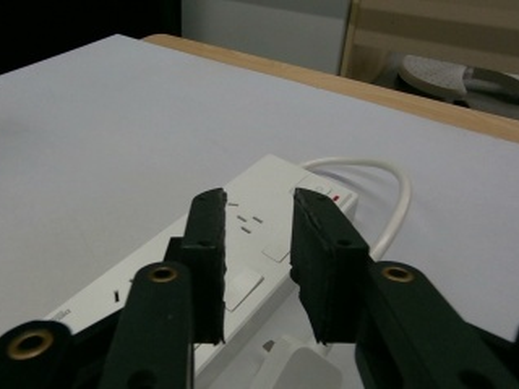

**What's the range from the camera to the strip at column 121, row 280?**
20.1 cm.

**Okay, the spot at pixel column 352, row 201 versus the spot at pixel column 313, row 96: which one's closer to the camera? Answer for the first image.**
The spot at pixel column 352, row 201.

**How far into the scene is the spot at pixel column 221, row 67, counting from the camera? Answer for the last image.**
50.3 cm.

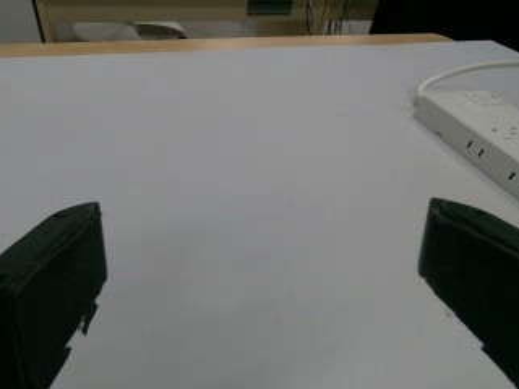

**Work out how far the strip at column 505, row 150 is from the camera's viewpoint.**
29.7 cm.

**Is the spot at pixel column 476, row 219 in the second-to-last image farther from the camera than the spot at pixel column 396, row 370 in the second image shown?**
Yep.

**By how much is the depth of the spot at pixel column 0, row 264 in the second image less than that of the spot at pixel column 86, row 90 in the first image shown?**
38.5 cm.

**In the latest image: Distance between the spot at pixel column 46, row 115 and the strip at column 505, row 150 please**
37.0 cm.

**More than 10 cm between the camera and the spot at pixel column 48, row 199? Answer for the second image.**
Yep.

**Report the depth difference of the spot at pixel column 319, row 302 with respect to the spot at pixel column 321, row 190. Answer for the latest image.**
-7.0 cm.

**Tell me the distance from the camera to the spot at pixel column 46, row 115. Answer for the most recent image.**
27.0 cm.

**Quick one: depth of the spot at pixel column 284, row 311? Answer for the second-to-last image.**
21.9 cm.

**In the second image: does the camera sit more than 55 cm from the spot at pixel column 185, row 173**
Nope.

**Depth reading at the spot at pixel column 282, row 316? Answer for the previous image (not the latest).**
21.6 cm.

